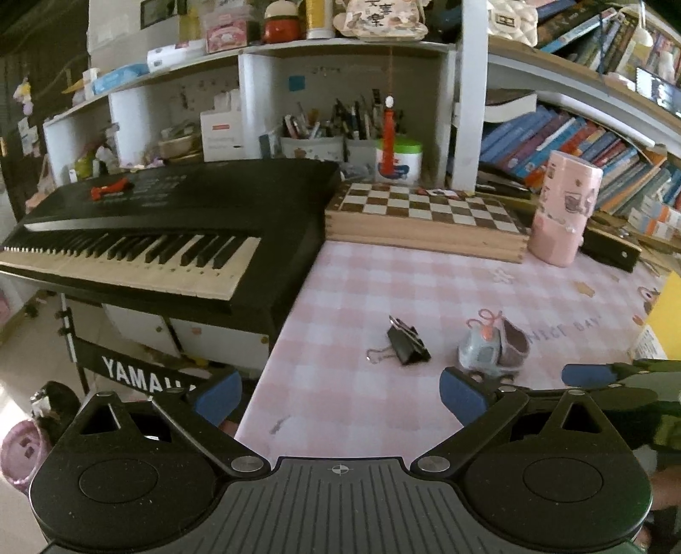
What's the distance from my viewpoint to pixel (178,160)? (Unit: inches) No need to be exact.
27in
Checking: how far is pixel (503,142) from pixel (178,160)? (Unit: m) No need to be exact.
0.75m
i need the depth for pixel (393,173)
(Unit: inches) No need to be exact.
22in
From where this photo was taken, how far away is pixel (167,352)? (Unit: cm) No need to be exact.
102cm
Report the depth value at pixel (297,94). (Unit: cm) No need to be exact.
69cm
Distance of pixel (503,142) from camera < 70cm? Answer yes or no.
yes
